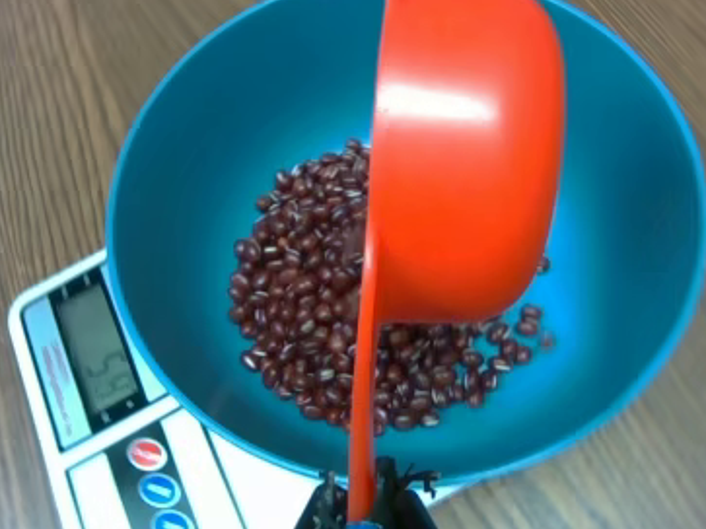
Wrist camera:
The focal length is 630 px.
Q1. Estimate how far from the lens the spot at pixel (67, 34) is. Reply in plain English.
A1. Approximately 36.0 cm.

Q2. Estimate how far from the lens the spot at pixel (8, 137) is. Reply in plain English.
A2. Approximately 33.0 cm.

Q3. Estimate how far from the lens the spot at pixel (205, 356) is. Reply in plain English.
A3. Approximately 19.3 cm.

